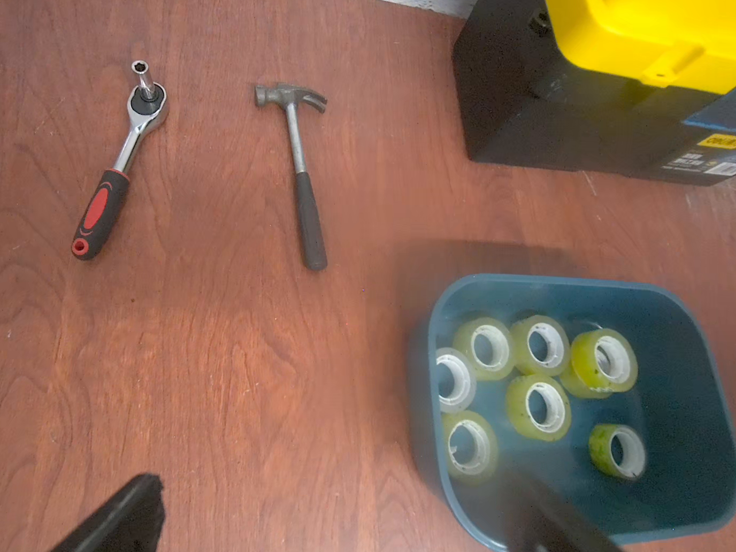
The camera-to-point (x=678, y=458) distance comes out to 320 mm.
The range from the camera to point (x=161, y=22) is 326 mm.
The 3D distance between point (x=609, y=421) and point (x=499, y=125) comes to 267 mm.
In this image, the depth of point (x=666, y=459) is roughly 327 mm.
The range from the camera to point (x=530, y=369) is 322 mm.
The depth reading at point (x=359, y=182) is 340 mm.
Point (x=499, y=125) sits 330 mm from the camera.
